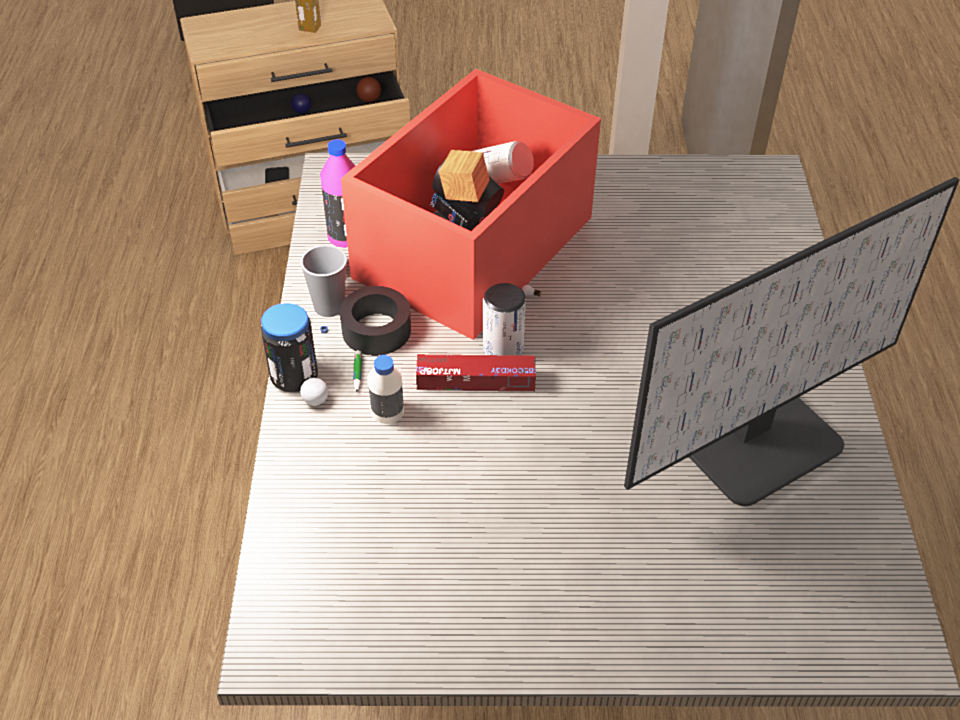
The can seen at (504, 320) or the surface at (906, 335): which one is farther away from the camera? Answer: The surface at (906, 335).
How far does the camera sit from the surface at (202, 660)? Roughly is fine. Answer: 2.4 m.
camera distance: the surface at (921, 353) less than the surface at (330, 396)? Reply YES or NO. Answer: NO.
What's the depth to the bottle seen at (385, 391)? Roughly is fine. Answer: 1.8 m.
How far back from the lens is the ball seen at (314, 391)? Roughly is fine. Answer: 1.8 m.
What's the range from the camera to the surface at (751, 435)? Roughly is fine. Answer: 1.8 m.
